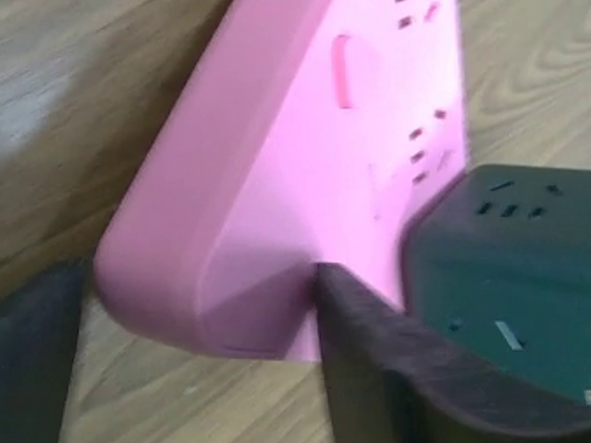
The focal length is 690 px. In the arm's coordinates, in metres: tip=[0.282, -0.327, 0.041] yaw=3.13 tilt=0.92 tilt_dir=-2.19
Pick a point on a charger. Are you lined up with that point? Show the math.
Charger: pixel (553, 270)
Spot straight below the gripper: (197, 275)
Error right in the picture ~ 0.066 m
Error up in the picture ~ -0.001 m
Picture right, in the arm's axes = (cos(yaw), sin(yaw)) = (cos(3.13), sin(3.13)) = (-1.000, 0.012)
Picture up, in the arm's axes = (-sin(yaw), cos(yaw)) = (-0.012, -1.000)
Move = error right * picture right + error up * picture up = 0.066 * (-1.000, 0.012) + (-0.001) * (-0.012, -1.000) = (-0.066, 0.002) m
Target = tip + move = (0.282, -0.327) + (-0.066, 0.002) = (0.216, -0.325) m
Length of the move = sqrt((-0.066)**2 + 0.002**2) = 0.066 m
Lined up (within 0.02 m)? 0.066 >= 0.02, so no
